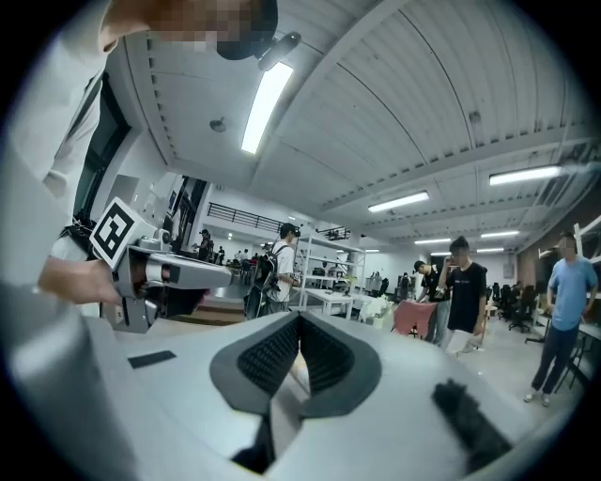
Tell me whether the spot at 204,155 is closer to the camera than the spot at 392,152. no
Tell me whether the spot at 192,162 is closer to the camera than the spot at 269,136. no
Tell me whether the spot at 216,154 is closer to the camera than the spot at 204,233. yes
Along the viewing direction, how far away is the spot at 208,251? No need to be exact. 13 feet
Calculate the distance from the spot at 204,155 to the spot at 392,152. No need to be exact. 11 feet
Not the pixel distance, the real one: how far is the spot at 204,233 from the spot at 192,162? No need to be exact. 7 feet
